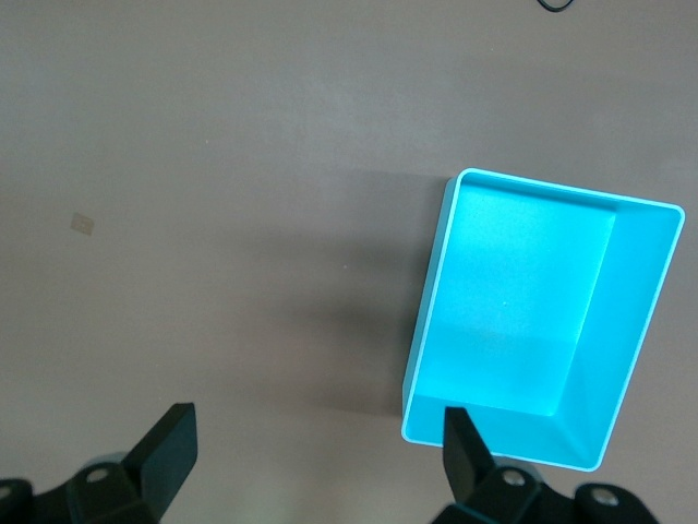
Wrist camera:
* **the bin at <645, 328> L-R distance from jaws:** Right by 33 centimetres.
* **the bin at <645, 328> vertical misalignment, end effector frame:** Down by 4 centimetres.
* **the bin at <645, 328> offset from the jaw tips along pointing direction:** 28 centimetres.
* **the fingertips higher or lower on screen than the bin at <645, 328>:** Lower.
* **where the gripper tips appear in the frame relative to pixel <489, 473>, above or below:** Above.
